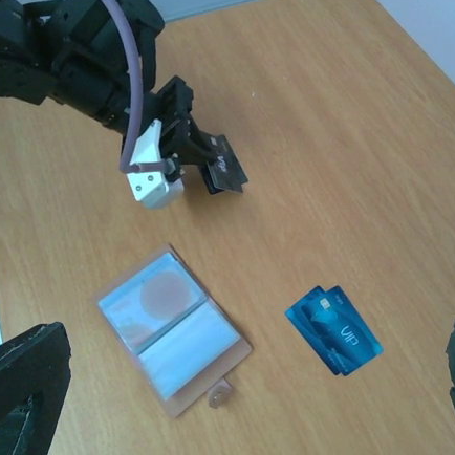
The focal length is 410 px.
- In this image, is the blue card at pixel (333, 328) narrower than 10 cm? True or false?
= true
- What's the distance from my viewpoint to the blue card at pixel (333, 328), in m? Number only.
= 0.453
